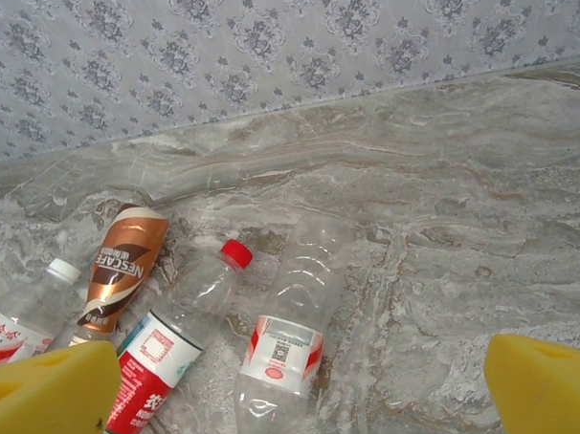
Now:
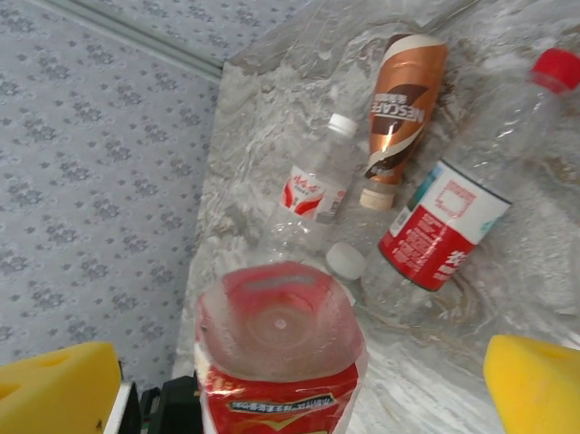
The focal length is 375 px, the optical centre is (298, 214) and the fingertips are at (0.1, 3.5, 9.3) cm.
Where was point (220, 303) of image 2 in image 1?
out of view
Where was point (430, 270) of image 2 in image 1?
[128, 416]
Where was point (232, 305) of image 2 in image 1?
out of view
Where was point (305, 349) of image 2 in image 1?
out of view
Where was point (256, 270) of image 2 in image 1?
out of view
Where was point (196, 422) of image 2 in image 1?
out of view
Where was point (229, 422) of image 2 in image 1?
out of view
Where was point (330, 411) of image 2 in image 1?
out of view
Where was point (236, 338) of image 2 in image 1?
out of view
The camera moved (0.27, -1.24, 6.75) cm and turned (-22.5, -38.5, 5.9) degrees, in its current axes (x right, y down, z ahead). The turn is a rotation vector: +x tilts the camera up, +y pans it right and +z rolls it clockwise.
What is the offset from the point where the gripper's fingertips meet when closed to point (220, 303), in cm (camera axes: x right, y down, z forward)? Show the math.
Match in image 1: out of view, so can't triangulate
Depth by eye ≈ 15.6 cm
Right of the camera = (x − centre x) × depth / focal length = (220 − 298) × 15.6 / 375 = -3.2 cm
Down from the camera = (y − centre y) × depth / focal length = (303 − 214) × 15.6 / 375 = 3.7 cm
From the fingertips = (right, down, depth) − fingertips = (-3.2, 3.7, 15.6) − (0.1, 3.5, 9.3) = (-3.3, 0.2, 6.3) cm
Is that point where the fingertips would close? no
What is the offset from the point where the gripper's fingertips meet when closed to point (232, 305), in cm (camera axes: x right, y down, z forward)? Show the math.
Match in image 1: out of view, so can't triangulate
Depth by eye ≈ 15.5 cm
Right of the camera = (x − centre x) × depth / focal length = (232 − 298) × 15.5 / 375 = -2.7 cm
Down from the camera = (y − centre y) × depth / focal length = (305 − 214) × 15.5 / 375 = 3.8 cm
From the fingertips = (right, down, depth) − fingertips = (-2.7, 3.8, 15.5) − (0.1, 3.5, 9.3) = (-2.8, 0.3, 6.2) cm
Is that point where the fingertips would close? no
